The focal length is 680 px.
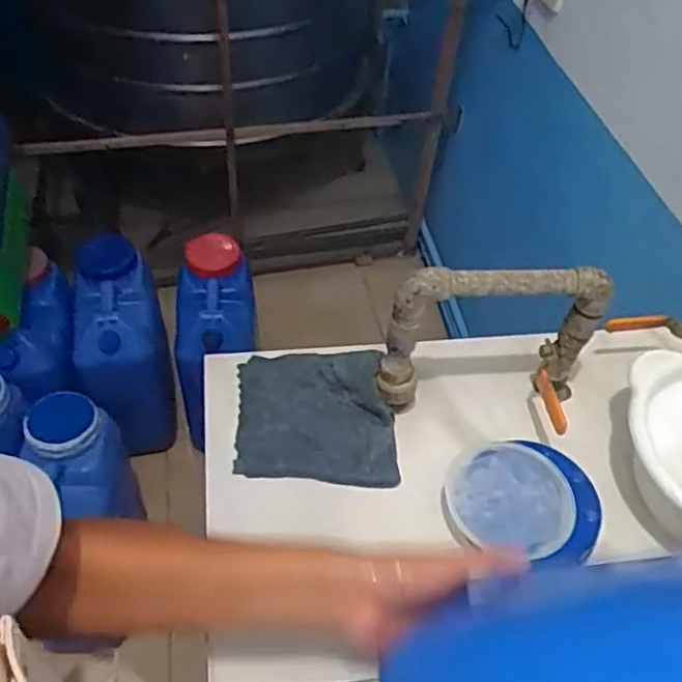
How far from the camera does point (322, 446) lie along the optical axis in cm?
65.2

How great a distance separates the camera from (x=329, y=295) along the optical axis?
213.9 cm

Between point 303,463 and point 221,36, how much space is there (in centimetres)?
128.9

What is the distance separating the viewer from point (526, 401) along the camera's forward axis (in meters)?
0.705

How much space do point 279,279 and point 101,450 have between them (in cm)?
95.5

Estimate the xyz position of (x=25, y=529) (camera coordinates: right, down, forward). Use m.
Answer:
(-0.161, 0.096, 0.347)

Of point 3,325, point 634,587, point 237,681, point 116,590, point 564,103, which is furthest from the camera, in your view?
point 564,103

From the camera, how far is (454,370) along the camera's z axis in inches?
28.96

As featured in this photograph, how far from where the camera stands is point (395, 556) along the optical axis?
45.5 centimetres

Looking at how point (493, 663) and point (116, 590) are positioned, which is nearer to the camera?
point (493, 663)

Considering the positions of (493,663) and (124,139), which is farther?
(124,139)

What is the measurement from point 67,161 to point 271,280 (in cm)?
68.0

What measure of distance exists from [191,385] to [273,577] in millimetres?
956

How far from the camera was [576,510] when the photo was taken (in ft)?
1.932

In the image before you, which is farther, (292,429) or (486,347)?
(486,347)

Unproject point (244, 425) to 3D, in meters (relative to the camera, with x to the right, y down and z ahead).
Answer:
(-0.093, 0.081, 0.652)

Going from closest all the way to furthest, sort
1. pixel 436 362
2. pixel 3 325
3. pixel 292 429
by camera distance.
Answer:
pixel 292 429 → pixel 436 362 → pixel 3 325

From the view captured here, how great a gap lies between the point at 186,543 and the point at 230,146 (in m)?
1.513

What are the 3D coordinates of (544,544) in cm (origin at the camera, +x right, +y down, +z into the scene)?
(16.9, 16.9, 56.6)

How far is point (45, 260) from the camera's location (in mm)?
1482

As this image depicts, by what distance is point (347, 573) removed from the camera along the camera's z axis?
452 mm

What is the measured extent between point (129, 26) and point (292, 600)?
1.540 meters

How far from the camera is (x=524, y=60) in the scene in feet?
4.961
